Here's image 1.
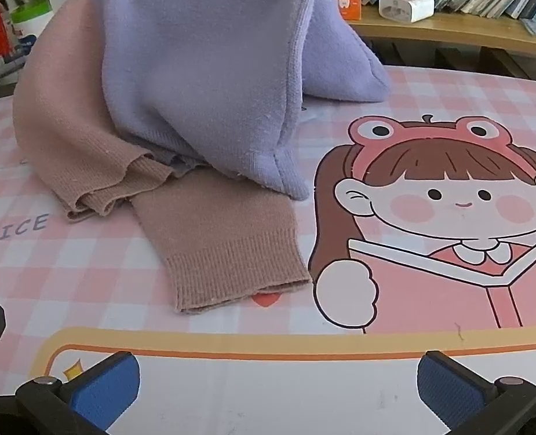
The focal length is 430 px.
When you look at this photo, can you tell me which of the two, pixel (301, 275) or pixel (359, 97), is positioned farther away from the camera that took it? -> Pixel (359, 97)
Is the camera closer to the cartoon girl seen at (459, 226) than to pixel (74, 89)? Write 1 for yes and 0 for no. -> 1
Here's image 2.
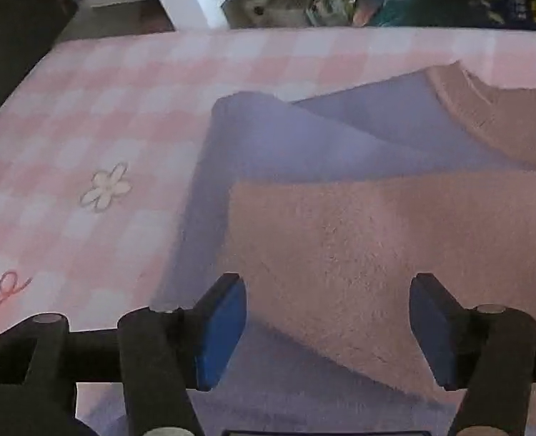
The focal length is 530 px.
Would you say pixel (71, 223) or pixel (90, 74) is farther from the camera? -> Pixel (90, 74)
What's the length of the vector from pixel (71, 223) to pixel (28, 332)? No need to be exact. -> ~10 inches
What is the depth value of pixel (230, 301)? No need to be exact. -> ~4 inches
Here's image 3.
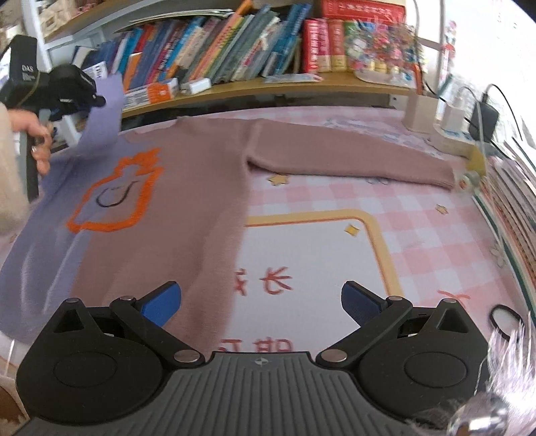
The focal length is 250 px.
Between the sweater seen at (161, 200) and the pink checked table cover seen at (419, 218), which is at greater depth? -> The sweater
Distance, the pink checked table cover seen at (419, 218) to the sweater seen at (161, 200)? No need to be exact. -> ~12 inches
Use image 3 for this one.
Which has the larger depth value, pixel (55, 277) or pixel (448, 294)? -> Pixel (55, 277)
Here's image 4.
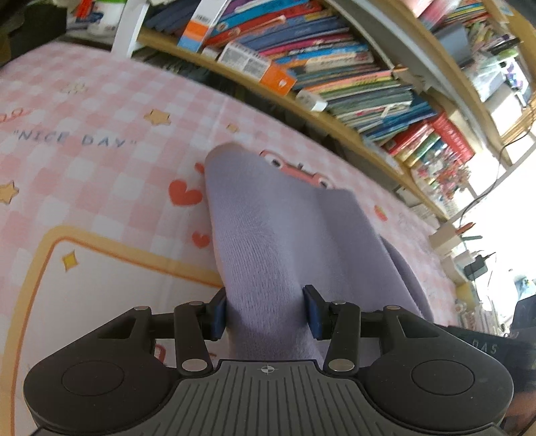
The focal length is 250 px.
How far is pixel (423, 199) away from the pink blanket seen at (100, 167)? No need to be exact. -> ~27 inches
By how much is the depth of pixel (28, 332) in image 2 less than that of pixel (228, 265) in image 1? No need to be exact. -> 6 inches
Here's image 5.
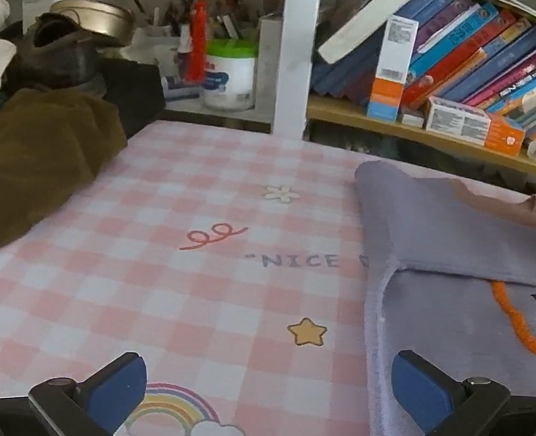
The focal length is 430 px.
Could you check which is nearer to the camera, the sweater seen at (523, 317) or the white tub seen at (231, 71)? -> The sweater
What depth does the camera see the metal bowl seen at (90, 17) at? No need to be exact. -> ~21 inches
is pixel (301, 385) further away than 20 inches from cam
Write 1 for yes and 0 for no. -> 0
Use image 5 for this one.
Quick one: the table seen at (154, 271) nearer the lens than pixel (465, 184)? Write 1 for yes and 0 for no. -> 1
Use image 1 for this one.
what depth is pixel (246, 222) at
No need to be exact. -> ~10 inches
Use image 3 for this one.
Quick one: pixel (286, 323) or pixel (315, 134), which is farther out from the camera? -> Pixel (315, 134)
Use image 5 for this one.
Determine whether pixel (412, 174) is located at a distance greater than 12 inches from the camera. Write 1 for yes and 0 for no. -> 1
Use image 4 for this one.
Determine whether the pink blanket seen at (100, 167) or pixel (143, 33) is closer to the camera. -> The pink blanket seen at (100, 167)
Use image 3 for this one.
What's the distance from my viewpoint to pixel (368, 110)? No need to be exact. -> ~17 inches
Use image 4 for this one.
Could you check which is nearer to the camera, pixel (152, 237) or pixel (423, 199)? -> Pixel (152, 237)
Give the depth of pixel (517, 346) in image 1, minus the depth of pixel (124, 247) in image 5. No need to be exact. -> -6 inches
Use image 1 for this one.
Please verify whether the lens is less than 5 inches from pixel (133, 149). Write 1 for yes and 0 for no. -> 0
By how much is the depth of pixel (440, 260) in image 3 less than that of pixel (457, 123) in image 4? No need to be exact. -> 10 inches
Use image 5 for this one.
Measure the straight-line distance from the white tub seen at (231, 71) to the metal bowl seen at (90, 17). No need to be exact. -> ~9 inches
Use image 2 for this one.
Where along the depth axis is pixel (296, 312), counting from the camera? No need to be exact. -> ~8 inches
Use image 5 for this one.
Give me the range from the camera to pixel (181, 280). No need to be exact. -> ~12 inches
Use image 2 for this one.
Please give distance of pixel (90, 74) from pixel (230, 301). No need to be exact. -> ~14 inches
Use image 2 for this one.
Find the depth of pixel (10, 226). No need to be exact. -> ~13 inches
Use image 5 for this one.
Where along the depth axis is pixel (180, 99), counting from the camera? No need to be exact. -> ~26 inches
